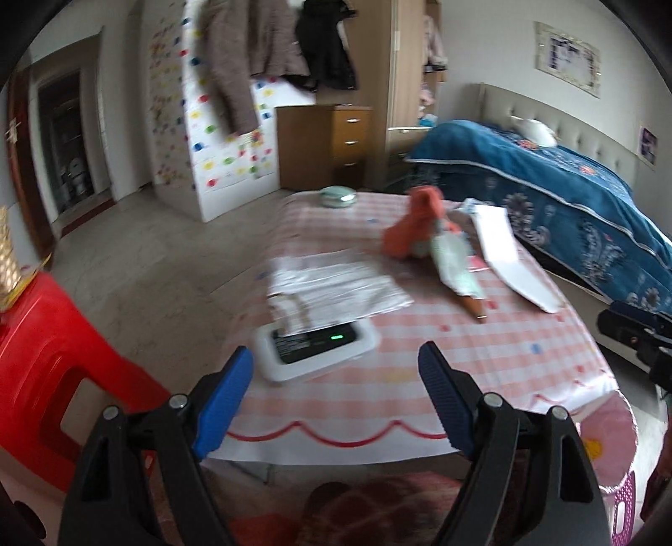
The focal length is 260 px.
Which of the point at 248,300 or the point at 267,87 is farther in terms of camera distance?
the point at 267,87

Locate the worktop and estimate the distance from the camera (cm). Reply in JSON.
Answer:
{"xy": [392, 357], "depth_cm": 21.2}

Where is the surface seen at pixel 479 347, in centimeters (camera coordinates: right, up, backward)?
(13.9, -6.2, -21.7)

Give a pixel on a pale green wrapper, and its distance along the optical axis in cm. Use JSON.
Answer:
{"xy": [455, 264], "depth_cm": 24.3}

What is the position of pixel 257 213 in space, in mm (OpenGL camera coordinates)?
(-448, 407, -1407)

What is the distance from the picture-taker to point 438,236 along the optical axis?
0.254 meters

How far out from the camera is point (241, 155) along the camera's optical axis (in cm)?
131.6

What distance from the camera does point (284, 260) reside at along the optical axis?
0.301 meters

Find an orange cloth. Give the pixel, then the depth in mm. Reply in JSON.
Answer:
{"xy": [415, 222], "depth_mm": 278}

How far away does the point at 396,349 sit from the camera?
0.217 meters

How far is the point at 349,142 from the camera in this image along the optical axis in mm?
1392

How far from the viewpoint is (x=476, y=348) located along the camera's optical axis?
216 millimetres

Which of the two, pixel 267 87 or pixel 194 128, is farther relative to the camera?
pixel 267 87

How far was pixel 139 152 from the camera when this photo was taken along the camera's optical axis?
6.133 feet

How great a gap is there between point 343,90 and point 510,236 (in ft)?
5.332

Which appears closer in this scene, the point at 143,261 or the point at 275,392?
the point at 275,392

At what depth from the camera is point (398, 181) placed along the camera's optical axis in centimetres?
184.9

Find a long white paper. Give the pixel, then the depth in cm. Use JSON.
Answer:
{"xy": [508, 261], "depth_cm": 33.9}

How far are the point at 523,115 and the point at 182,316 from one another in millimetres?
2840

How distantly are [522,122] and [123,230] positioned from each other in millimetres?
3127

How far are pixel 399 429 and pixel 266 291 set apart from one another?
7.66 inches
